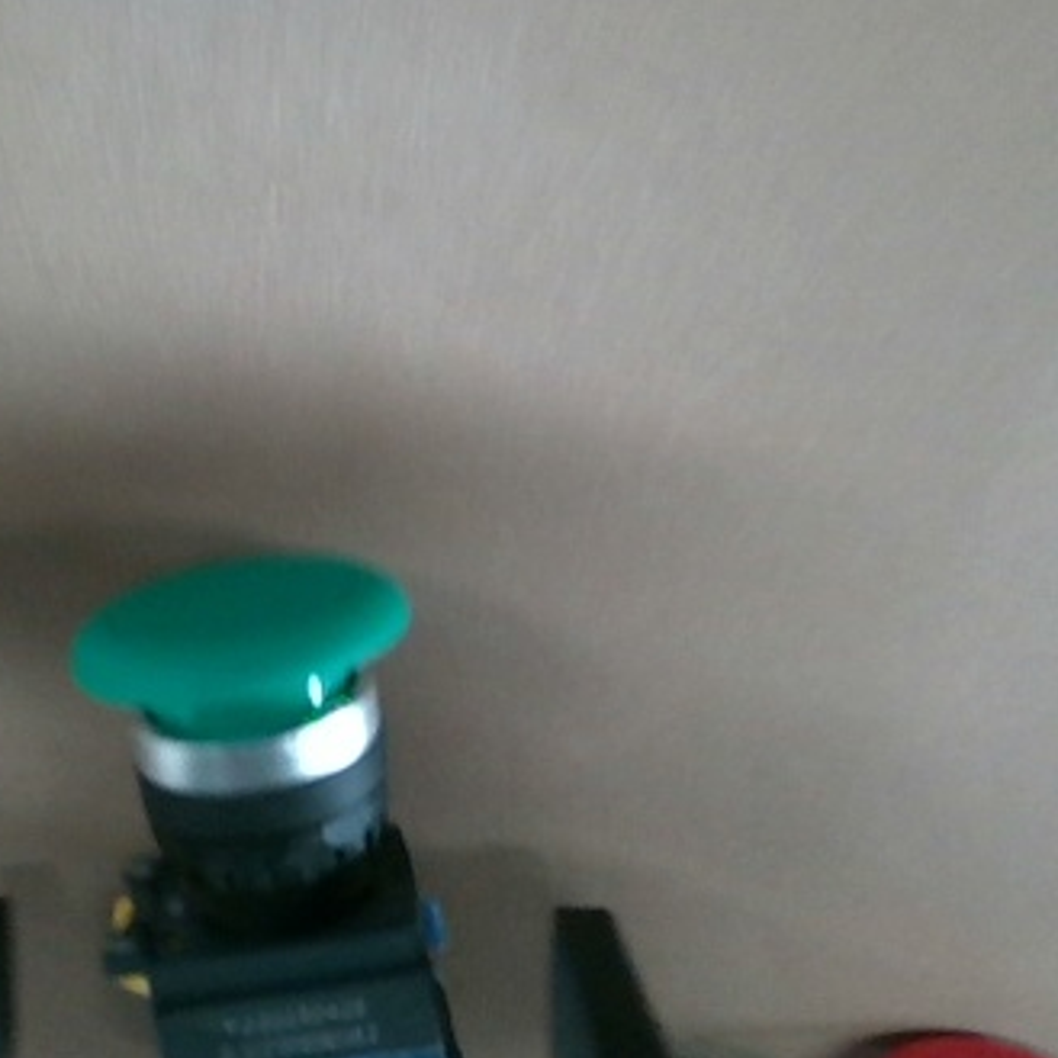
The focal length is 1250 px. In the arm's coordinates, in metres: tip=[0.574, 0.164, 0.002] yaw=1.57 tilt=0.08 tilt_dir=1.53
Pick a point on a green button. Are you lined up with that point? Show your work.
Green button: at (239, 647)
Spot straight below the gripper: (289, 962)
Error right in the image ≈ -0.005 m
Error up in the image ≈ 0.047 m
Image right, in the arm's axes = (cos(yaw), sin(yaw)) = (cos(1.57), sin(1.57)) = (0.001, 1.000)
Image up, in the arm's axes = (-sin(yaw), cos(yaw)) = (-1.000, 0.001)
Move = error right × image right + error up × image up = -0.005 × (0.001, 1.000) + 0.047 × (-1.000, 0.001) = (-0.047, -0.005) m
Goal = tip + move = (0.574, 0.164) + (-0.047, -0.005) = (0.527, 0.159) m
Length of the move = √((-0.047)² + (-0.005)²) = 0.047 m
Lined up (within 0.02 m)? 0.047 ≥ 0.02, so no
